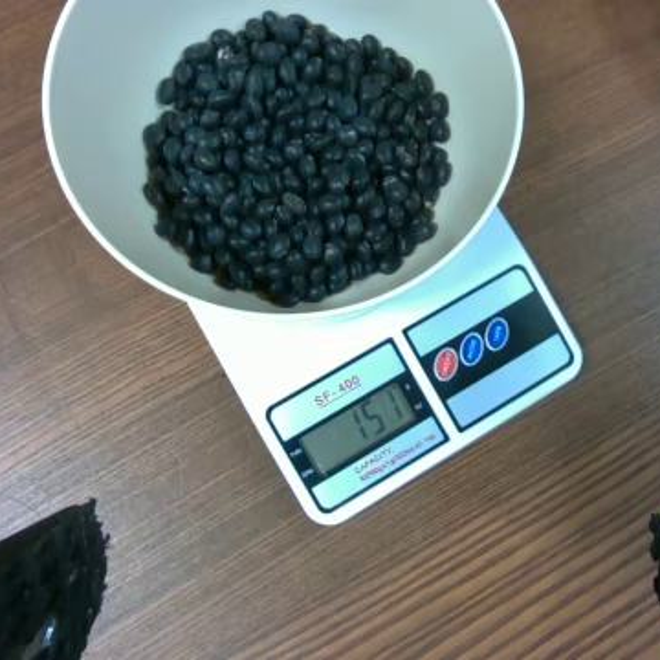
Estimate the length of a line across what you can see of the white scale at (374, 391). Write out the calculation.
True size ≈ 15.2 cm
Edges: (255, 422), (535, 264)
Size in pixels = √((535 - 255)² + (422 - 264)²) = 322 px
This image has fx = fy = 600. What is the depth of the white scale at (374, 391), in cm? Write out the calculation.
Distance from the camera = focal length × true size / size in pixels = 600 × 15.2 / 322 = 28.3 cm
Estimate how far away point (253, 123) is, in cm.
25.7
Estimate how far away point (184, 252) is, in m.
0.249
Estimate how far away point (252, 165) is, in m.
0.251
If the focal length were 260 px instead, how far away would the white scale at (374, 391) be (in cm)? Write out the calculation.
Distance from the camera = focal length × true size / size in pixels = 260 × 15.2 / 322 = 12.3 cm
